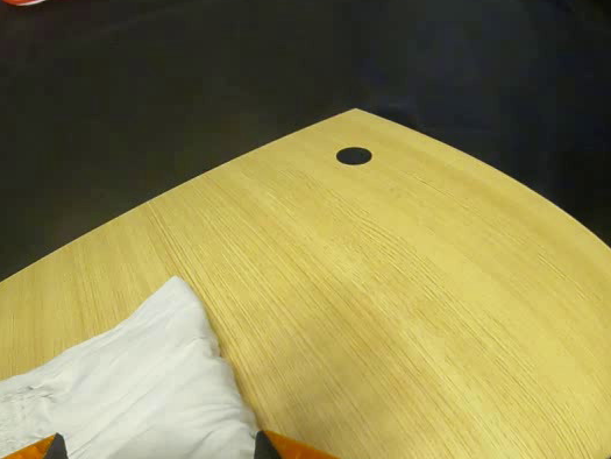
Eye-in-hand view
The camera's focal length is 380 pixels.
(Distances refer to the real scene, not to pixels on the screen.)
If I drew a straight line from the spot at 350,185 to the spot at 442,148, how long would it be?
Roughly 0.19 m.
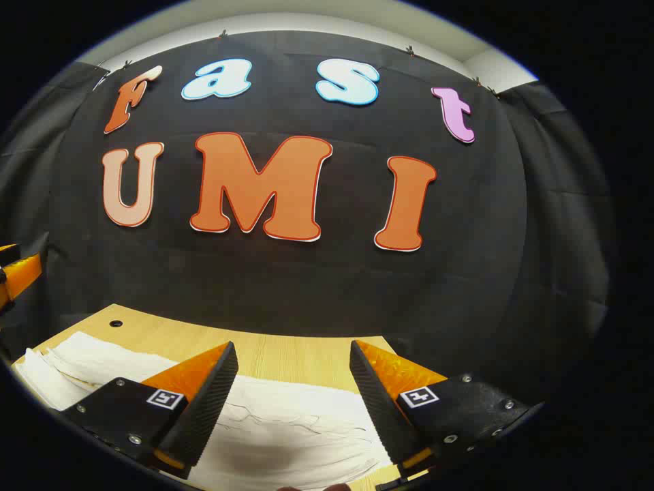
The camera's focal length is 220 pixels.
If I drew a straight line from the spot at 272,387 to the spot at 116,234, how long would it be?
Roughly 0.71 m.
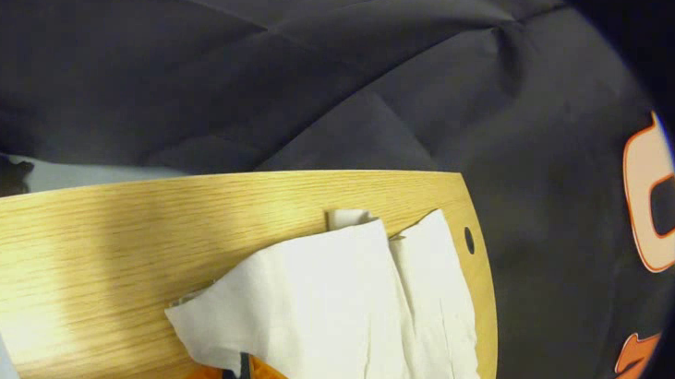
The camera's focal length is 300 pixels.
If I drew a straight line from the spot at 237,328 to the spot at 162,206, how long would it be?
Roughly 0.08 m.
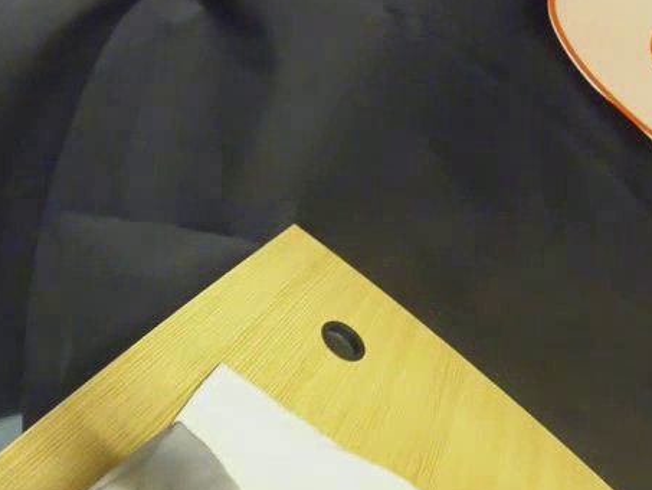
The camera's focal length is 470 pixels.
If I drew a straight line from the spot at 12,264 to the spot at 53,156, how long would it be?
Roughly 0.19 m.
